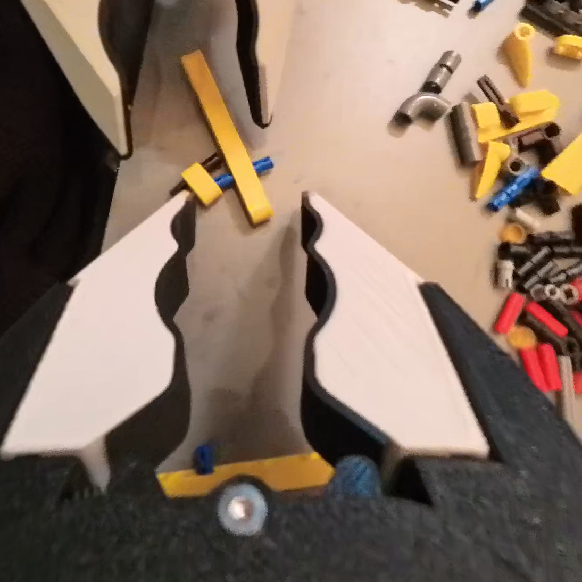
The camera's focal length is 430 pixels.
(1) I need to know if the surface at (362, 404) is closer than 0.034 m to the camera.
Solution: No
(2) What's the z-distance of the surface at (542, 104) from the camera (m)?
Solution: Depth: 0.169 m.
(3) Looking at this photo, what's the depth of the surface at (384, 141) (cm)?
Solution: It's about 16.9 cm away.
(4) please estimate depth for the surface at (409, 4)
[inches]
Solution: Maybe 6.7 in.
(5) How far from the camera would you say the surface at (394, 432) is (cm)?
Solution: Roughly 7.0 cm from the viewpoint.
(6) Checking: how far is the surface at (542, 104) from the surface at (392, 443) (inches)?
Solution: Approximately 6.4 in.
